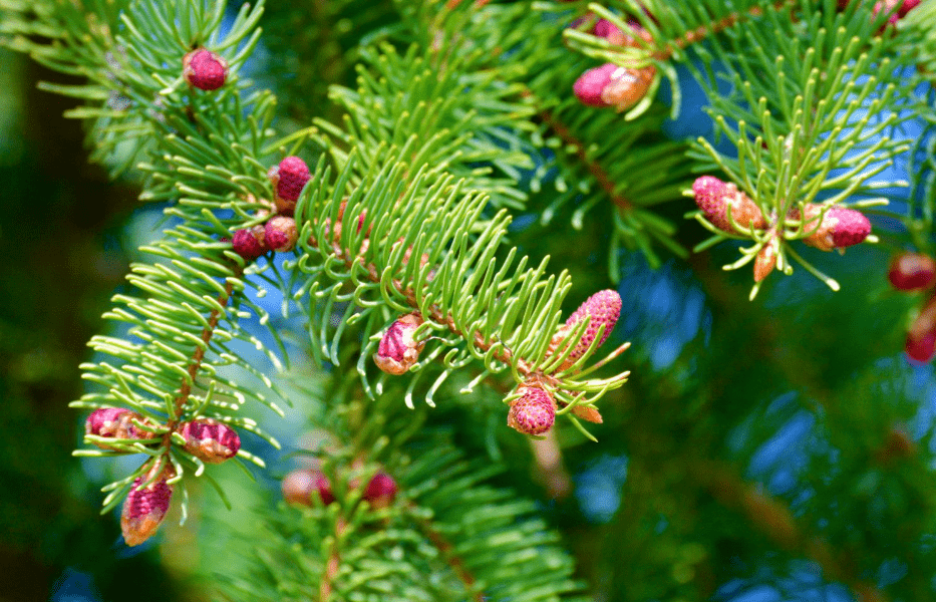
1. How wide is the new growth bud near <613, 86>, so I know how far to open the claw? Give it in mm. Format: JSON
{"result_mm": 11}
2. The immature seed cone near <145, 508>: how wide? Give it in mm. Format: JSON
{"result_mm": 8}
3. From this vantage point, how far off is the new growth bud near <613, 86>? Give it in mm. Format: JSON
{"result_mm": 267}
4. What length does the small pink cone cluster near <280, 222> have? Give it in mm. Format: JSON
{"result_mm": 23}
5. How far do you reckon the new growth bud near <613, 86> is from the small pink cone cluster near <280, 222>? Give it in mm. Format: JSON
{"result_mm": 82}
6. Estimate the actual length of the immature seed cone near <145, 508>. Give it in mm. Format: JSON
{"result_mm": 16}
